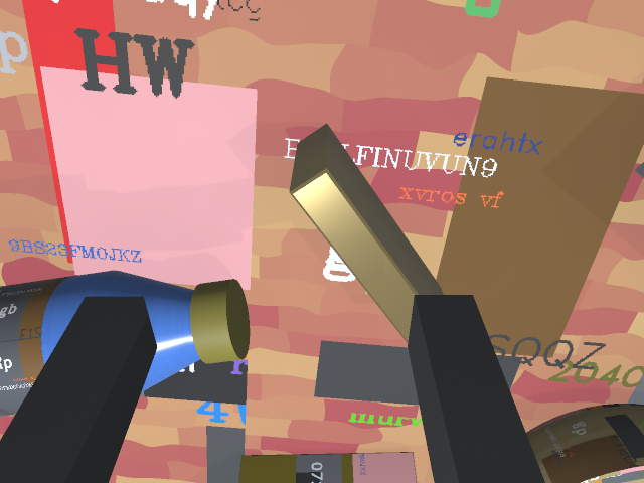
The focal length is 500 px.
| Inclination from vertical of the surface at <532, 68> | 90° |
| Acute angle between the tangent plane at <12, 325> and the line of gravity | 35° |
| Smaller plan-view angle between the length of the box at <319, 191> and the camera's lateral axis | 55° |
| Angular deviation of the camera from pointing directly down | 29° |
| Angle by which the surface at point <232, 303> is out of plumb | 0° |
